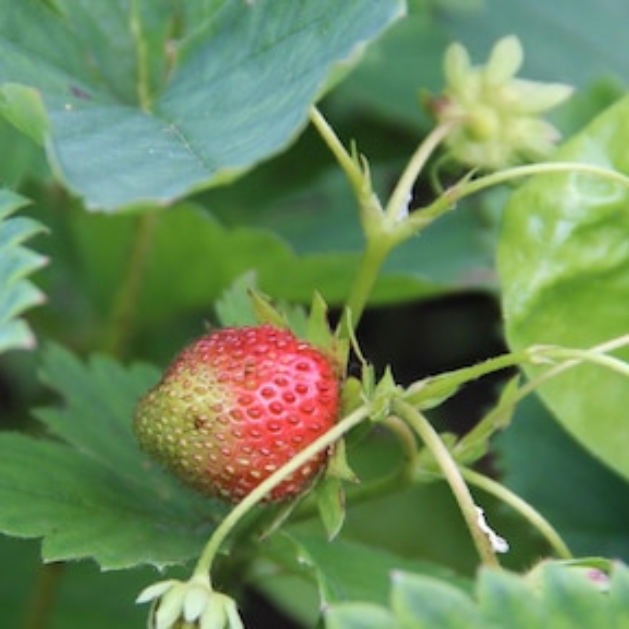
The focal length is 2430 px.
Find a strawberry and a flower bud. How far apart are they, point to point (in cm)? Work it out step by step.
Strawberry: at (241, 411), depth ≈ 29.0 cm
Flower bud: at (494, 108), depth ≈ 31.7 cm
Offset across the image ≈ 5.1 cm
Depth offset = 31.7 − 29.0 = 2.7 cm
Distance = √(offset across the image² + depth offset²) = √(5.1² + 2.7²) = 5.8 cm
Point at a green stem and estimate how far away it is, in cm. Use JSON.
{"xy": [553, 169], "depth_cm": 29.8}
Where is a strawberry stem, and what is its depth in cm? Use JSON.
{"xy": [453, 483], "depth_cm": 28.7}
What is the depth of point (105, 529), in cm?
29.9
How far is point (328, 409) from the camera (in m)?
0.291
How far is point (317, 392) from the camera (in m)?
0.290
